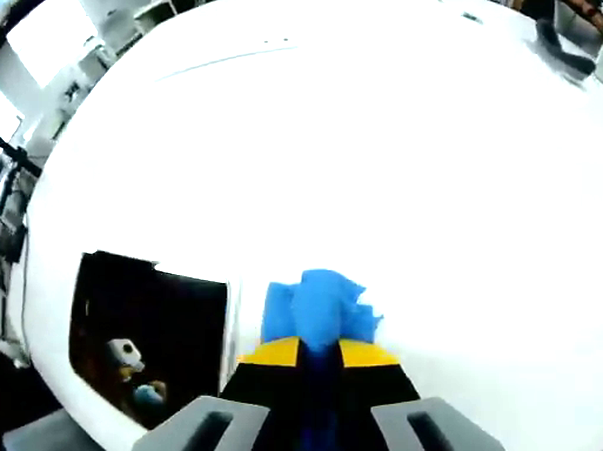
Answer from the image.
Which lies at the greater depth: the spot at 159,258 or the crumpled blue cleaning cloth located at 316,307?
spot at 159,258
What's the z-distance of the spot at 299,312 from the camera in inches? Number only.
4.3
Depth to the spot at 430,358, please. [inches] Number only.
5.1
